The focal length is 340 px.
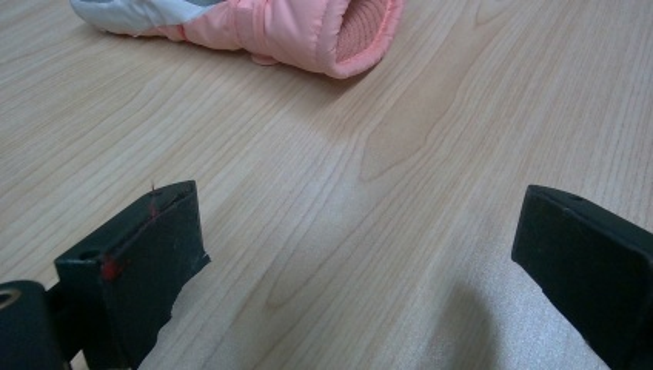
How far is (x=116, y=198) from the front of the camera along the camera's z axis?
0.451 ft

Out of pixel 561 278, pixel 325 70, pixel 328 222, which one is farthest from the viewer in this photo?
pixel 325 70

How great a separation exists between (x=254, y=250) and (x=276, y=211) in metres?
0.017

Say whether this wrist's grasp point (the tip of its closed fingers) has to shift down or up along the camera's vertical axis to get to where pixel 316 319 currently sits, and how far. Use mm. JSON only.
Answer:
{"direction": "down", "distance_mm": 35}

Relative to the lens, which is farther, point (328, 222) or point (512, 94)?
point (512, 94)

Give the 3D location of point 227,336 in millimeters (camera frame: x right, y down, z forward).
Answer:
(-31, 47, 104)

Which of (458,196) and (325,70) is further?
(325,70)

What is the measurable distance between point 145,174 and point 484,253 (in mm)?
138

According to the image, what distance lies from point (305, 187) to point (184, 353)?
0.070m

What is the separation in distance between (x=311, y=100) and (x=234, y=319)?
0.339 ft

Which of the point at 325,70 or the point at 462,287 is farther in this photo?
the point at 325,70

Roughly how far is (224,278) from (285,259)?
2.2 cm

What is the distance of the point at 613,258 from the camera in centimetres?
6.2

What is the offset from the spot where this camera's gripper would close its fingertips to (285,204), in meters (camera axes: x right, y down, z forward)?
(-0.026, 0.000, 0.017)

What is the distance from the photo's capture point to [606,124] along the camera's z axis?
143 millimetres

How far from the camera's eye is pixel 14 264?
0.403 feet

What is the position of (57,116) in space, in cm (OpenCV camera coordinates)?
(-13.7, -3.5, 16.9)

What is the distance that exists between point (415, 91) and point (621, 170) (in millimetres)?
89

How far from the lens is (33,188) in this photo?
0.143 meters

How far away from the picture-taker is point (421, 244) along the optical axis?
118mm

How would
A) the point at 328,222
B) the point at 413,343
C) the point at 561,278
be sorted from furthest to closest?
the point at 328,222
the point at 413,343
the point at 561,278

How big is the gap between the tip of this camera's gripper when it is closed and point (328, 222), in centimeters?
1.6

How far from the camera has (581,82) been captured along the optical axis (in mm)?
159

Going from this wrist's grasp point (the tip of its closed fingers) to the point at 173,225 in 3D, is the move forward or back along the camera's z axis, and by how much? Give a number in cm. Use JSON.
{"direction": "back", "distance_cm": 3.5}

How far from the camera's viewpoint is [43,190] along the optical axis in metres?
0.142

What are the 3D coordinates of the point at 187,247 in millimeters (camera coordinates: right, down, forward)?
(-36, 16, 86)

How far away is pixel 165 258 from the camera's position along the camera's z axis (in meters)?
0.076
